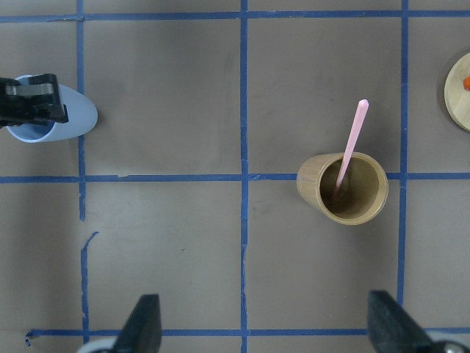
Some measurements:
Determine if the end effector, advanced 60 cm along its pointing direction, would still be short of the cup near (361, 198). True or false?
false
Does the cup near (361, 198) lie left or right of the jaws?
right
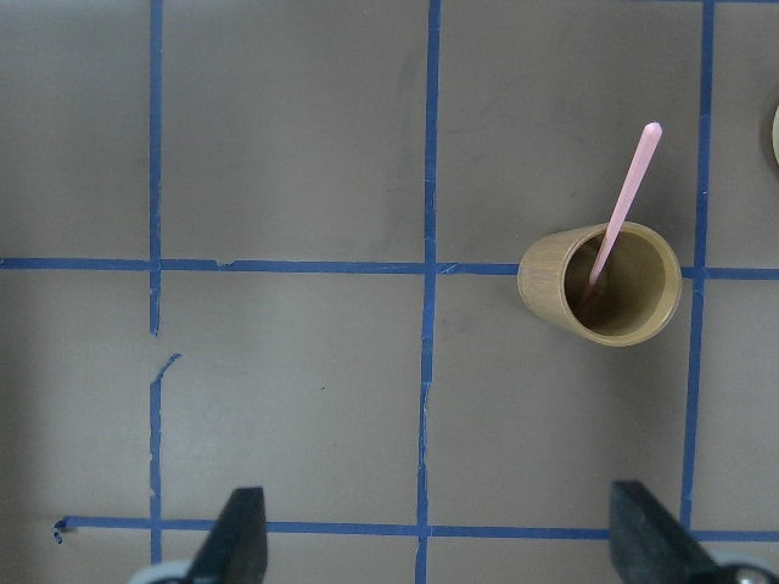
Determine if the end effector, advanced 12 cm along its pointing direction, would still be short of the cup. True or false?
true
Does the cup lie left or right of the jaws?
right
